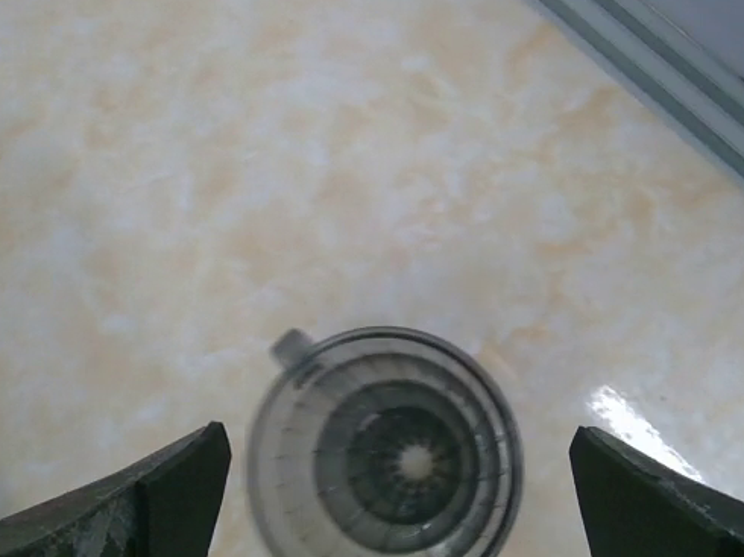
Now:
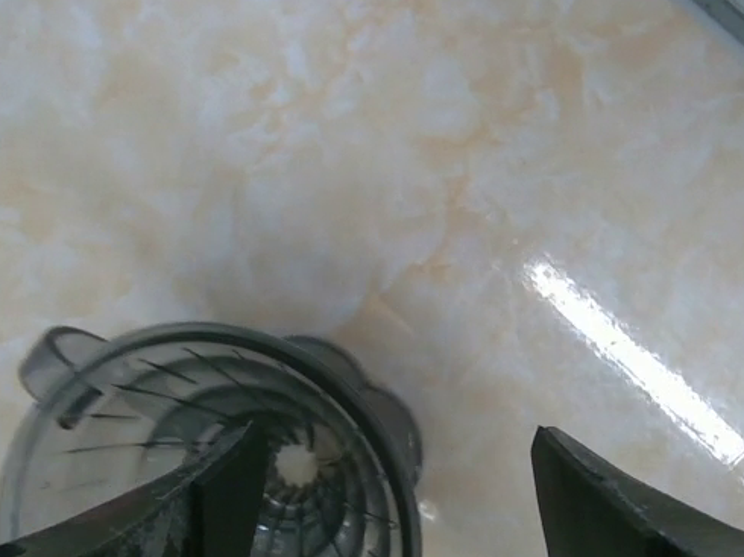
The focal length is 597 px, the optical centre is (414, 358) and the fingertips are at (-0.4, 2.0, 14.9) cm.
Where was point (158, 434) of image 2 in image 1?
[342, 409]
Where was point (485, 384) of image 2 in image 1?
[563, 420]
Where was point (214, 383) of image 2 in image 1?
[390, 376]
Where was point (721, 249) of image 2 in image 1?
out of view
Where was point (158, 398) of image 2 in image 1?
[352, 381]
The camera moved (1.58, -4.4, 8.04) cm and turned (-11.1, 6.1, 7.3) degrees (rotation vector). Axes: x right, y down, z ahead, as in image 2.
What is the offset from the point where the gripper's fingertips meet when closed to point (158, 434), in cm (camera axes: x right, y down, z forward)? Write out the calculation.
Same point in image 1: (342, 409)
Lens distortion: small
With the camera's turn undone = (342, 409) rotated by (11.1, -6.1, -7.3) degrees = (276, 306)
Shift in y = 306 − 434 = -128 px
Pixels from centre = 306 − 358 = -52 px
Depth = (focal length × move down − pixels from centre × move ahead) ÷ shift = (597 × (-4.4) − (-52) × 8.04) ÷ (-128) = (-2626.8 − (-418.08)) ÷ (-128) = -2208.72 ÷ (-128) = 17.3 cm
Right of the camera = (x − centre x) × depth ÷ focal length = (158 − 414) × 17.3 ÷ 597 = -7.4 cm
Down from the camera = (y − centre y) × depth ÷ focal length = (434 − 358) × 17.3 ÷ 597 = 2.2 cm
From the fingertips = (right, down, depth) − fingertips = (-7.4, 2.2, 17.3) − (-0.4, 2.0, 14.9) = (-7.0, 0.2, 2.4) cm
Would closing now pinch that exact spot? no
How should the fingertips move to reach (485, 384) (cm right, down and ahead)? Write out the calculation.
Same point in image 1: (563, 420)
Lens distortion: small
With the camera's turn undone = (563, 420) rotated by (11.1, -6.1, -7.3) degrees = (496, 289)
Shift in y = 289 − 384 = -95 px
Pixels from centre = 289 − 358 = -69 px
Depth = (focal length × move down − pixels from centre × move ahead) ÷ shift = (597 × (-4.4) − (-69) × 8.04) ÷ (-95) = (-2626.8 − (-554.76)) ÷ (-95) = -2072.04 ÷ (-95) = 21.8 cm
Right of the camera = (x − centre x) × depth ÷ focal length = (485 − 414) × 21.8 ÷ 597 = 2.6 cm
Down from the camera = (y − centre y) × depth ÷ focal length = (384 − 358) × 21.8 ÷ 597 = 0.9 cm
From the fingertips = (right, down, depth) − fingertips = (2.6, 0.9, 21.8) − (-0.4, 2.0, 14.9) = (3.0, -1.1, 6.9) cm
Would closing now pinch that exact spot? no
